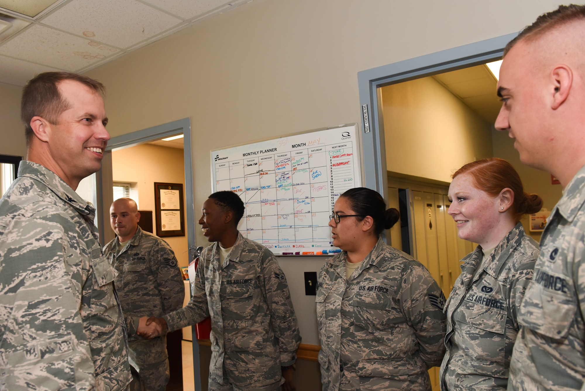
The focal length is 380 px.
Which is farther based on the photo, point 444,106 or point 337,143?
point 444,106

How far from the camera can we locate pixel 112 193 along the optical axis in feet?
12.7

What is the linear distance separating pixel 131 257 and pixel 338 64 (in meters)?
2.24

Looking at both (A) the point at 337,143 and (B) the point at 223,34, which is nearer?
(A) the point at 337,143

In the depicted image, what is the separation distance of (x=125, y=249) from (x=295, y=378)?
1740mm

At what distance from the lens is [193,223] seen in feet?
9.75

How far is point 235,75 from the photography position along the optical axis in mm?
2746

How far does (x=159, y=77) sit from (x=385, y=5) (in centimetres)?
198

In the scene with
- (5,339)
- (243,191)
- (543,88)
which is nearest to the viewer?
(543,88)

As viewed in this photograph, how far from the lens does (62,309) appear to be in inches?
37.3

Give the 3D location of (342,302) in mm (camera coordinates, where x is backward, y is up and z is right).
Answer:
(-1905, -540, 256)

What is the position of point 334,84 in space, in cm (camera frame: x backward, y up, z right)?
(-229, 67, 26)

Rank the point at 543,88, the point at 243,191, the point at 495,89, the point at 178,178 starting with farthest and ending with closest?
1. the point at 178,178
2. the point at 495,89
3. the point at 243,191
4. the point at 543,88

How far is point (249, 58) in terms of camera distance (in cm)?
267

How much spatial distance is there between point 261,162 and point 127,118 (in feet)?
5.31

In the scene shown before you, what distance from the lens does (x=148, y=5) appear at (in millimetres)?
2574

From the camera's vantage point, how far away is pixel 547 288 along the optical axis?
2.18 ft

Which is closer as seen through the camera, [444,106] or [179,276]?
[179,276]

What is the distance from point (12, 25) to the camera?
276 cm

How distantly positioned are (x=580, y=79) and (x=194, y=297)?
7.94 feet

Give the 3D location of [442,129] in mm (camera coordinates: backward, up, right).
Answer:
(-4176, 731, 1669)

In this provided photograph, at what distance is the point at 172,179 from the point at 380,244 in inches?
219

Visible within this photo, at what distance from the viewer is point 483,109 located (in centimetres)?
566
